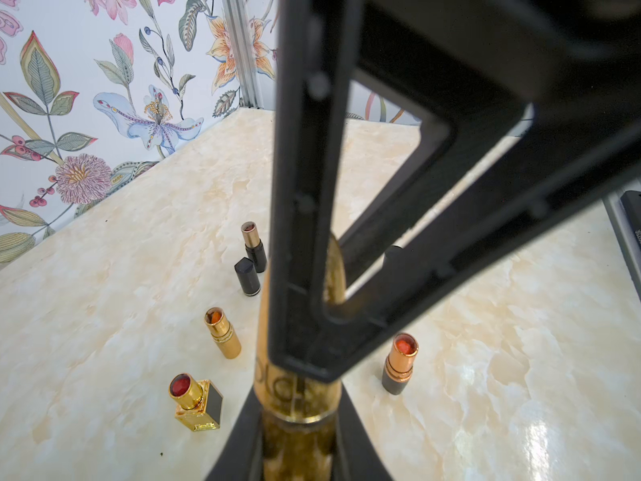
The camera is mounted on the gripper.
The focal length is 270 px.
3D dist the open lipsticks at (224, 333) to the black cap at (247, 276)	2.7 inches
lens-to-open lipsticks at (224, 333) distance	9.1 inches
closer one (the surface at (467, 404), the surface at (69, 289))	the surface at (467, 404)
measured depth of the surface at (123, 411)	9.0 inches
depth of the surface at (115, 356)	10.2 inches
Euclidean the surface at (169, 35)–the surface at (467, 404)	28.6 inches
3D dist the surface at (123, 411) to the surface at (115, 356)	2.2 inches
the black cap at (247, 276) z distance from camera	11.3 inches
